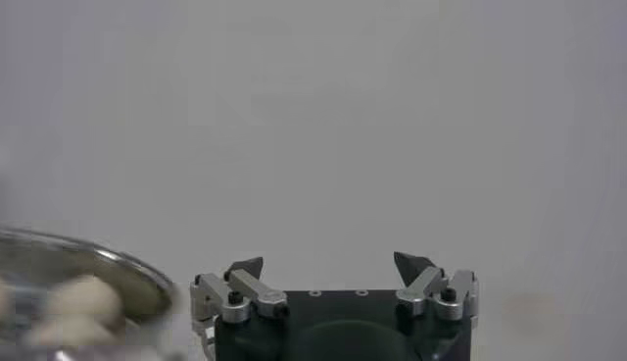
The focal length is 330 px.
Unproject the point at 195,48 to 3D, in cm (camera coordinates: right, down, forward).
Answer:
(-25.2, -28.0, 66.9)

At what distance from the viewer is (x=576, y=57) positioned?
50.2cm

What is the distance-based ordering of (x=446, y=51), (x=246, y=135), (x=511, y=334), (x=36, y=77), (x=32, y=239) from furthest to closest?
(x=36, y=77), (x=246, y=135), (x=446, y=51), (x=511, y=334), (x=32, y=239)

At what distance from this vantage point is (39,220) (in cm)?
68.0

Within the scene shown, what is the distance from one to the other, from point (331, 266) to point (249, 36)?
0.47m

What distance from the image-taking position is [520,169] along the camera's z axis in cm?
51.1

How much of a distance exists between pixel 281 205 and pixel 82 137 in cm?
48.2

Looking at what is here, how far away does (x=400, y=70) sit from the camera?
563 mm

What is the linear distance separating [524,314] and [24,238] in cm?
70.7

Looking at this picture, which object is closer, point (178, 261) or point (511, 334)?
point (511, 334)

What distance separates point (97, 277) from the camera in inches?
16.78

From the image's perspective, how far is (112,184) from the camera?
0.66 m

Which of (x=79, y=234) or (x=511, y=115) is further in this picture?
(x=79, y=234)

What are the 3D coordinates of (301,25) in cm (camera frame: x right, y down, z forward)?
(-3.1, -30.5, 62.5)

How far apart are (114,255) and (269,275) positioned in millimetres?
240

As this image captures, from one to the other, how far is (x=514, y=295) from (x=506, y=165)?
201 millimetres

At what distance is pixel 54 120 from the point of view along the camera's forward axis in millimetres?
725

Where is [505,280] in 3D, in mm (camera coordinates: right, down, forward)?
(287, 146, 493)

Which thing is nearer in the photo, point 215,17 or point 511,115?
point 511,115

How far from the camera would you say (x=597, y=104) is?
49.6 centimetres

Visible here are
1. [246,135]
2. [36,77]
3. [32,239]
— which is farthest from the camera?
[36,77]

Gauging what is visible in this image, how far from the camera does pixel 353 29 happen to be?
59.7cm

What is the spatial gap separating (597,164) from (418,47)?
13.05 inches
